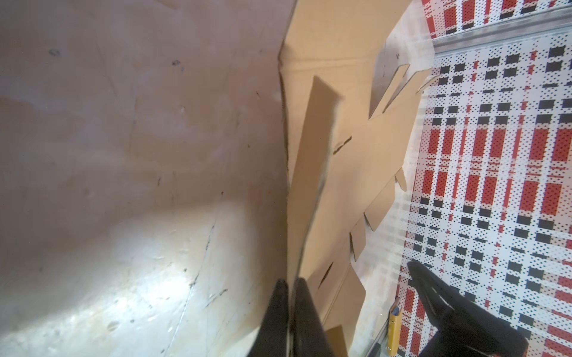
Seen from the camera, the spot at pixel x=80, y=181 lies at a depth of 3.2in.
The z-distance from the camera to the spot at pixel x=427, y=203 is 24.4in.
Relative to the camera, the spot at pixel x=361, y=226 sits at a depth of 11.8in.
